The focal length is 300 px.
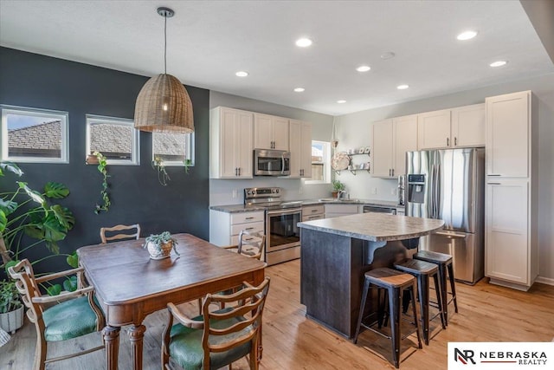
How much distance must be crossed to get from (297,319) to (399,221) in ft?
4.55

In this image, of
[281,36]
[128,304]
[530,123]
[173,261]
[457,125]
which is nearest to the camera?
[128,304]

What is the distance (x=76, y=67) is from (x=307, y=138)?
359 cm

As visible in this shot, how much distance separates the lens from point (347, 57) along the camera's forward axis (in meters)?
3.22

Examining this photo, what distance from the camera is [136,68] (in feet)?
11.7

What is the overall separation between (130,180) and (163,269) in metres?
2.19

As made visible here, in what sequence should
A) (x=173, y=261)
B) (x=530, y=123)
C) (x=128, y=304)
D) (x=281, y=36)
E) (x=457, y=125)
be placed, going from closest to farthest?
(x=128, y=304)
(x=173, y=261)
(x=281, y=36)
(x=530, y=123)
(x=457, y=125)

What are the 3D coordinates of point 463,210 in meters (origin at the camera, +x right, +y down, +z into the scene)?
(2.37, 0.33, 3.76)

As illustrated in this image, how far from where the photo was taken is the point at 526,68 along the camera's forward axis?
141 inches

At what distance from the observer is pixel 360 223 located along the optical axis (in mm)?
2768

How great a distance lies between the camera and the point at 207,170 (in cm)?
451

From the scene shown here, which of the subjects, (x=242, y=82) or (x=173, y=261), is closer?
(x=173, y=261)

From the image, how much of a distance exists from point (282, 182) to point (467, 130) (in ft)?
9.73

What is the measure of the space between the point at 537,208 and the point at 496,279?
3.45 ft

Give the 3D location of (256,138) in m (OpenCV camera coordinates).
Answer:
(-0.33, -0.75, 4.75)

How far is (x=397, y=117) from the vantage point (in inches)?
198

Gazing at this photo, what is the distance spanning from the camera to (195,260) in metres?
2.21

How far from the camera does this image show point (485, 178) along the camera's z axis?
382cm

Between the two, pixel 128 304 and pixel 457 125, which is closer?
pixel 128 304

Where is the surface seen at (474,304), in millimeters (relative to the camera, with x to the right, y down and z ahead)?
(2128, 1285, 3189)

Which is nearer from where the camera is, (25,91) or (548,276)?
(25,91)

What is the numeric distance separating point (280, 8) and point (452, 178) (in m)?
3.04

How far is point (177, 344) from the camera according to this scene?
1.66 metres
